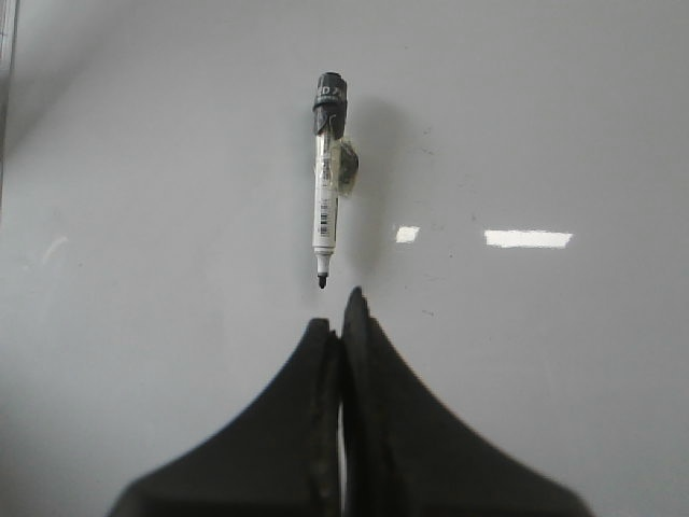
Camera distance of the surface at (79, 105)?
15.0 inches
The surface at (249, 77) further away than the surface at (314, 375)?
Yes
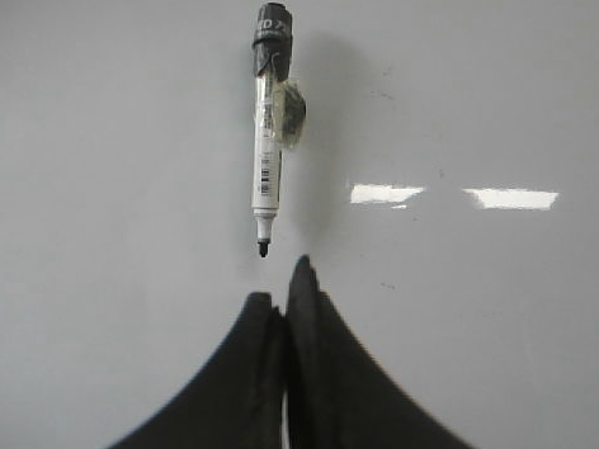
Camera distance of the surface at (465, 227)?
13.9 inches
